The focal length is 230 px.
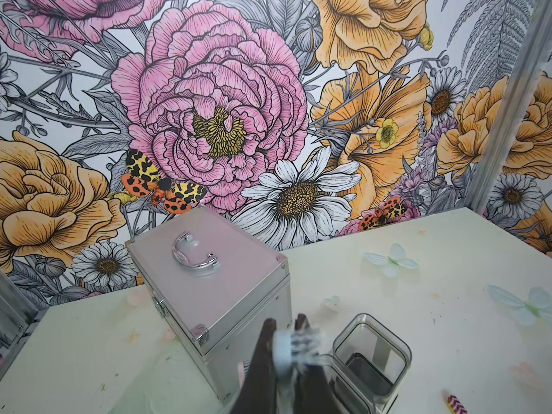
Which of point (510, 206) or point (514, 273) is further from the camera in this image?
point (510, 206)

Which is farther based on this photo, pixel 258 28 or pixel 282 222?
pixel 282 222

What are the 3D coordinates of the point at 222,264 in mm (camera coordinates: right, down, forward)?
(-80, 81, 359)

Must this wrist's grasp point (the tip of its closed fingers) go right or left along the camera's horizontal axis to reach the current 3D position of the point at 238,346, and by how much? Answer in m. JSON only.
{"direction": "left", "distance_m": 0.055}

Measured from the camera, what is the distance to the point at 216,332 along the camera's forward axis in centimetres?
28.9

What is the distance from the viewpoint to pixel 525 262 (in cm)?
50.5

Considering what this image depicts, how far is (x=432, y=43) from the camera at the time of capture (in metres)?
0.461

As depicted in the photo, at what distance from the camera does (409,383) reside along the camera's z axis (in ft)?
1.145

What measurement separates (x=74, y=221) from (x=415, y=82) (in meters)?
0.753

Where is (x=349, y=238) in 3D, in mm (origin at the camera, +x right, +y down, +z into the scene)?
(199, 79, 624)

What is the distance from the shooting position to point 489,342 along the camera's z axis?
382 mm

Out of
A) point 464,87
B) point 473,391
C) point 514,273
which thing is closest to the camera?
point 473,391

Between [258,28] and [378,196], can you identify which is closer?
[258,28]

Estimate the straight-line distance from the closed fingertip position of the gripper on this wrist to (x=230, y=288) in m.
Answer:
0.241

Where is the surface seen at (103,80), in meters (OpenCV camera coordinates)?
(-0.275, -0.189, 0.377)

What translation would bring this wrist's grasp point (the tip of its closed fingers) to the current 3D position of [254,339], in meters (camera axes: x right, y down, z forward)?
(-0.036, 0.137, 0.257)

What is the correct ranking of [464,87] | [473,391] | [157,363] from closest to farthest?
[473,391] → [157,363] → [464,87]

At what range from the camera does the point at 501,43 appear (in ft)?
1.620

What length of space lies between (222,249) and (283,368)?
1.064ft

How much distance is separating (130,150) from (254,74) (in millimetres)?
261

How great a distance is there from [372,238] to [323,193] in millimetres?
185

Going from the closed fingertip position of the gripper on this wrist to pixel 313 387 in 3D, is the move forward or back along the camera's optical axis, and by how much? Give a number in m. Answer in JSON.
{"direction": "back", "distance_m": 0.031}

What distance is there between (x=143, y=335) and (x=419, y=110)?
0.736m

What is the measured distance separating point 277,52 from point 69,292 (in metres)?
0.654

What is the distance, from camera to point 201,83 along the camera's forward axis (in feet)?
1.340

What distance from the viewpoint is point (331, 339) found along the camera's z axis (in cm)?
41.4

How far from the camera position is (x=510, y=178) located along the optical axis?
23.97 inches
